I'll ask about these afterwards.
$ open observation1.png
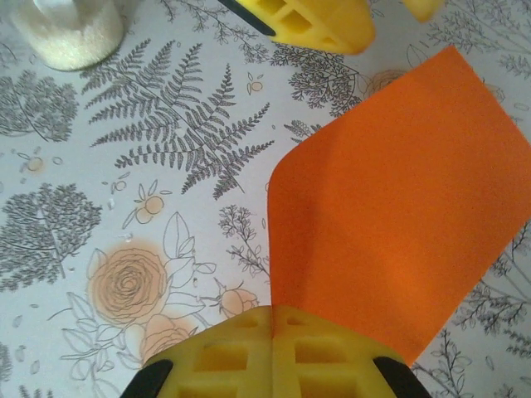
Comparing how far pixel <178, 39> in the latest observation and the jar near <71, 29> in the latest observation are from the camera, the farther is pixel <178, 39> in the latest observation.
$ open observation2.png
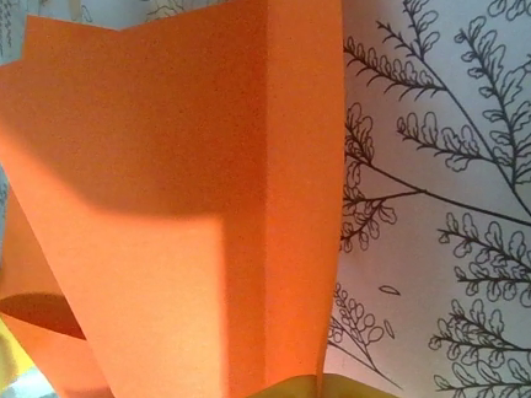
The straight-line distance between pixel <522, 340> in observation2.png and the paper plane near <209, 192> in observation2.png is 0.067 metres.
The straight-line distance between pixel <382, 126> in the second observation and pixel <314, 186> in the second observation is 0.018 metres.
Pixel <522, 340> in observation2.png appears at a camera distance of 0.071 metres.
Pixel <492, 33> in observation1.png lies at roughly 0.224 metres from the camera.
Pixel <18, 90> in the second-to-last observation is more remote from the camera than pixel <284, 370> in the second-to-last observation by 0.157 metres.
